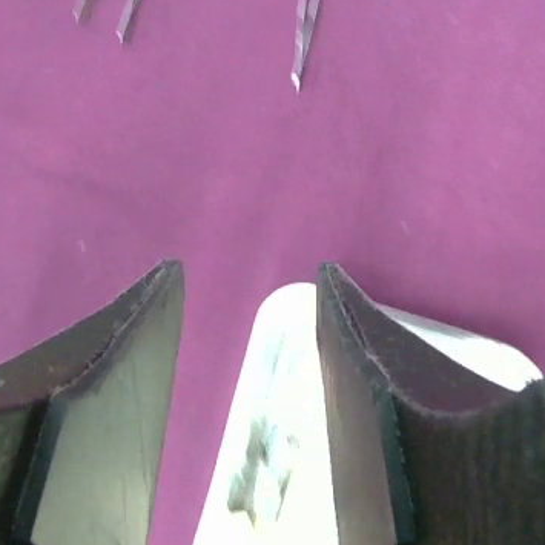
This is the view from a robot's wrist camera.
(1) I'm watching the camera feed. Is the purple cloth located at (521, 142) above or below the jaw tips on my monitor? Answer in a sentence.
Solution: In the picture, the purple cloth located at (521, 142) is above the jaw tips.
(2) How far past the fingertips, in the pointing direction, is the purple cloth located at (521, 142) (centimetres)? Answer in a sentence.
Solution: Along the tool axis, the purple cloth located at (521, 142) sits beyond the tool tip by 17.4 centimetres.
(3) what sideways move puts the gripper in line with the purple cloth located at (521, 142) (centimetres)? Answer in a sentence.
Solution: Measured sideways from the fingers, the position of the purple cloth located at (521, 142) is 15.4 centimetres right.
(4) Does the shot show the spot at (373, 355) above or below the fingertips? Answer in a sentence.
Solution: The spot at (373, 355) appears below the fingertips in the shot.
